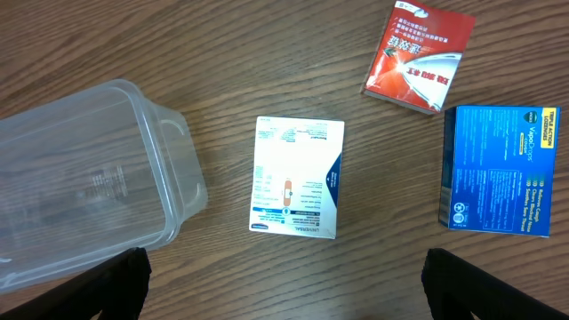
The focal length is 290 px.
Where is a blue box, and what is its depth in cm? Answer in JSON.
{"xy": [500, 138], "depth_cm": 24.9}
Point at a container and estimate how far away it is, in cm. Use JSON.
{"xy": [103, 191], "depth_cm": 33.0}
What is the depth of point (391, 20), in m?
0.257
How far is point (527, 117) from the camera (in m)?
0.246
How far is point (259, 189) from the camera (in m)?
0.268
